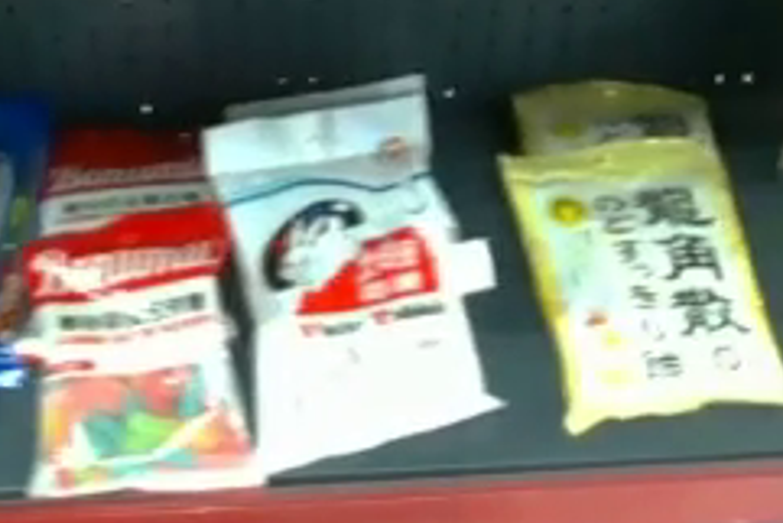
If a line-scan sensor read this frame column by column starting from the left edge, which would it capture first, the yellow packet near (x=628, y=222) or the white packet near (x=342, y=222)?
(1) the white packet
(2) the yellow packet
1

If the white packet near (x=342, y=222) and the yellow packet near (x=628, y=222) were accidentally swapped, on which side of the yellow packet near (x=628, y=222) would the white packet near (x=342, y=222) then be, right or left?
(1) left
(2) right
2

